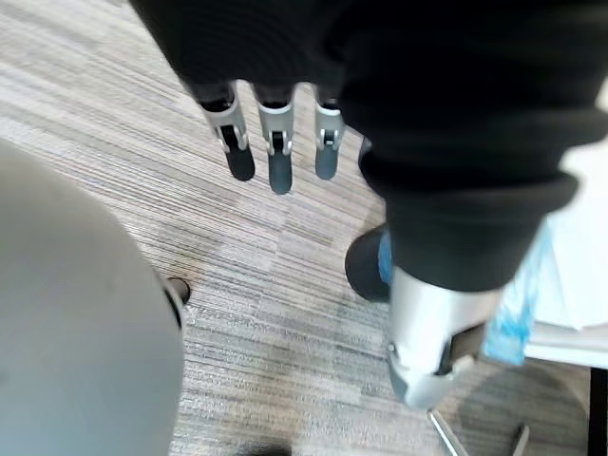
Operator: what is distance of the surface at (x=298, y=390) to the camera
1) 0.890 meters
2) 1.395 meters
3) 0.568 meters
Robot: 3
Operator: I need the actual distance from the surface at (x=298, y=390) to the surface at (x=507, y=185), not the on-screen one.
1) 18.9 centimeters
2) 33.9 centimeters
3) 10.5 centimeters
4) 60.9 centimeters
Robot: 4
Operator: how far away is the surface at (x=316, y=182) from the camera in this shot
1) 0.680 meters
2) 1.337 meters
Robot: 1
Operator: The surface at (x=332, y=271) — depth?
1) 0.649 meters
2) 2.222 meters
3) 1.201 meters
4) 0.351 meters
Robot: 1
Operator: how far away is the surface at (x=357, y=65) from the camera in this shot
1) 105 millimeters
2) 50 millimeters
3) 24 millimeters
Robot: 2
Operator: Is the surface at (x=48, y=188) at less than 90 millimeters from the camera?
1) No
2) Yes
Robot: 1
